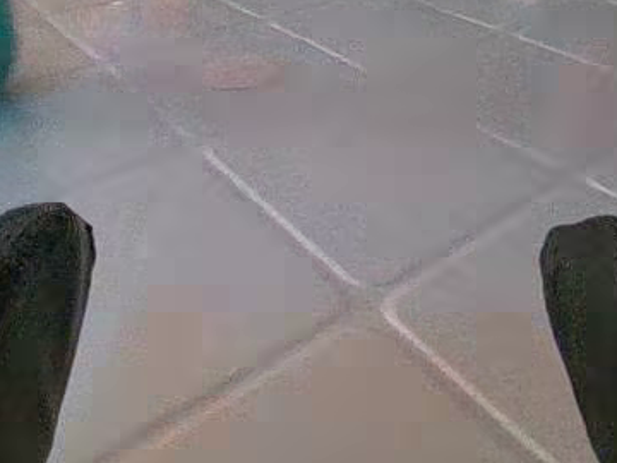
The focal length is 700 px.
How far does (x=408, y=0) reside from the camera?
435 millimetres

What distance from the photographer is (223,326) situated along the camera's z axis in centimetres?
16.7

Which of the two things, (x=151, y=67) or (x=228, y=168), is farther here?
(x=151, y=67)

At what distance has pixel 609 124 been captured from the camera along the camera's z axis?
0.284 meters

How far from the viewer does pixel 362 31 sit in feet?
1.246

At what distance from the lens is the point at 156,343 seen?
16.1cm

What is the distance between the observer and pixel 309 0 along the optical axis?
429 mm

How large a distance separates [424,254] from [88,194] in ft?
0.356

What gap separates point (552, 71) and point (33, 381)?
0.313 m

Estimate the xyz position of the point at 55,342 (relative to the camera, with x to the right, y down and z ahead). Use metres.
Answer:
(-0.032, 0.014, 0.084)

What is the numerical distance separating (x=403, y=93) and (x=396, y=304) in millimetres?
150

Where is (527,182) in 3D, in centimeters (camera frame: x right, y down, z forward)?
(7.4, -1.7, 24.0)

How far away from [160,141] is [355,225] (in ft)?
0.292

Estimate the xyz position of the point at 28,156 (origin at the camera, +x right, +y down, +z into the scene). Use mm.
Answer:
(-102, -27, 241)

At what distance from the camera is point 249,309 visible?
0.174m

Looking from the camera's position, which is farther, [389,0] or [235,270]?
[389,0]

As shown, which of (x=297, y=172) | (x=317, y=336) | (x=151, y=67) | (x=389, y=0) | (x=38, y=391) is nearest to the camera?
(x=38, y=391)

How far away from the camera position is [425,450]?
0.459ft

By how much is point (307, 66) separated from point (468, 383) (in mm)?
211

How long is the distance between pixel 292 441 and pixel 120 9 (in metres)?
0.346

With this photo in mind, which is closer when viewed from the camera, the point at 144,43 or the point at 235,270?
the point at 235,270

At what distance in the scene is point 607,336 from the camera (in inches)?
3.42

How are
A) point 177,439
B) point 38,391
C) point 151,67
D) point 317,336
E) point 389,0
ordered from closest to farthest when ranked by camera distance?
point 38,391 < point 177,439 < point 317,336 < point 151,67 < point 389,0
